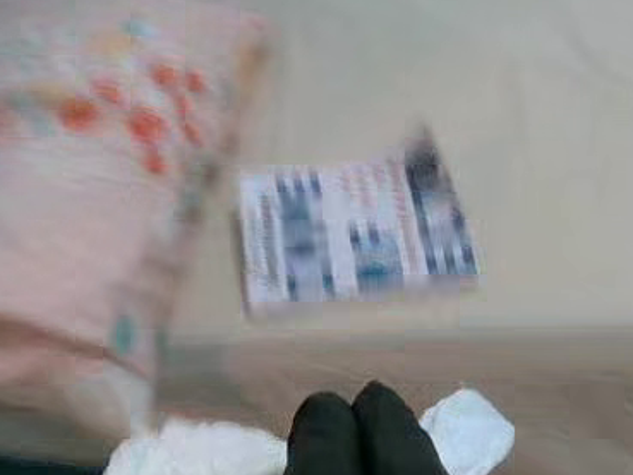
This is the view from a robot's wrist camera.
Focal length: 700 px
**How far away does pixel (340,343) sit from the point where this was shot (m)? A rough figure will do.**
The camera is 0.57 m from pixel (340,343).

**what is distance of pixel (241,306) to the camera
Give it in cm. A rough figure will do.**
Maybe 60 cm.

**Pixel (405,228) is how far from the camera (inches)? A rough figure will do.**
The depth is 25 in.

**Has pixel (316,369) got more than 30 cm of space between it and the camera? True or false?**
true

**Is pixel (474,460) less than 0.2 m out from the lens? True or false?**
true

